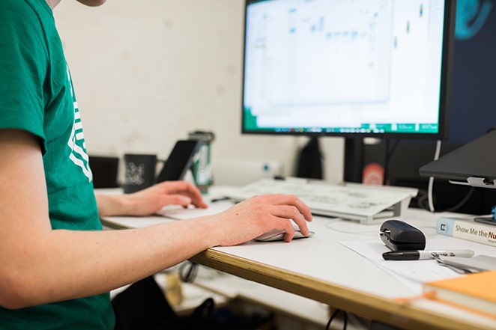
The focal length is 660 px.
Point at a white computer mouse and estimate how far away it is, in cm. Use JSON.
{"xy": [279, 236], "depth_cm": 109.1}
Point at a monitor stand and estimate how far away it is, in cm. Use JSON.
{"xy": [354, 159], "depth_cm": 157.2}
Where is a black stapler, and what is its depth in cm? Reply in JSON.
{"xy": [401, 236], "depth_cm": 103.0}
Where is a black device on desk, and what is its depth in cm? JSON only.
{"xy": [178, 161], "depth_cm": 161.4}
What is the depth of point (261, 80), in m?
1.646
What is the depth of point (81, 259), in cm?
95.8
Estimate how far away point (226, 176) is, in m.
2.070
